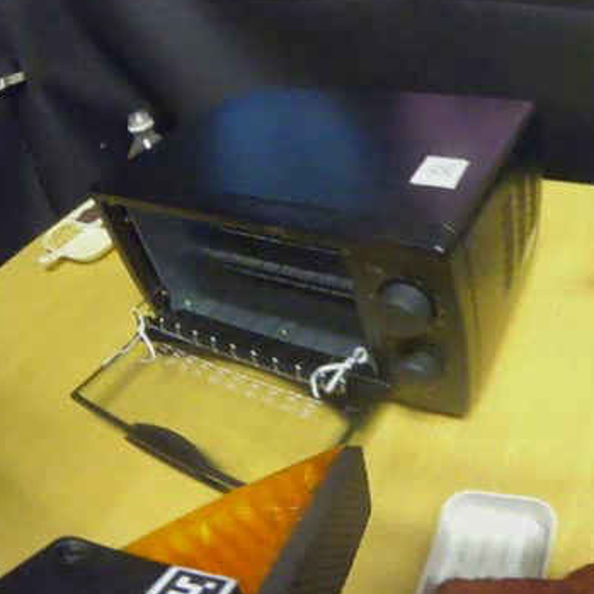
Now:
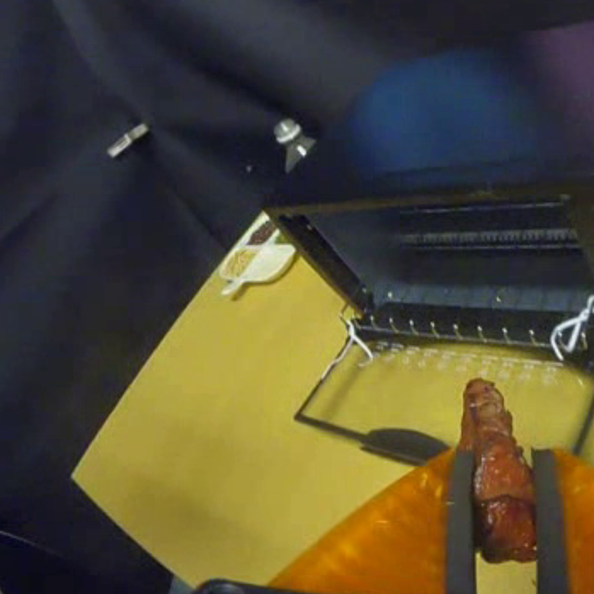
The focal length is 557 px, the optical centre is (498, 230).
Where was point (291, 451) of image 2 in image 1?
[64, 426]
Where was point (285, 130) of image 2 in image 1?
[138, 120]
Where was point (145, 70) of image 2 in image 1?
[42, 22]
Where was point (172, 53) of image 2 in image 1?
[74, 13]
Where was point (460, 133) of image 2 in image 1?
[280, 170]
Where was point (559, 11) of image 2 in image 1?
[429, 72]
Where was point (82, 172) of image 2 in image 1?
out of view
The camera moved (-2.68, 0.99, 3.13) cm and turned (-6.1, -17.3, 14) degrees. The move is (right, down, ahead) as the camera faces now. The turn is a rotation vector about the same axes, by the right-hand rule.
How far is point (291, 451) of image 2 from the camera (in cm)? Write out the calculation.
In image 1: (64, 426)
Lens distortion: too large to triangulate
Depth by eye ≈ 47.0 cm
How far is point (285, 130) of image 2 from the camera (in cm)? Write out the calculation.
In image 1: (138, 120)
Lens distortion: too large to triangulate
Depth by eye ≈ 59.1 cm
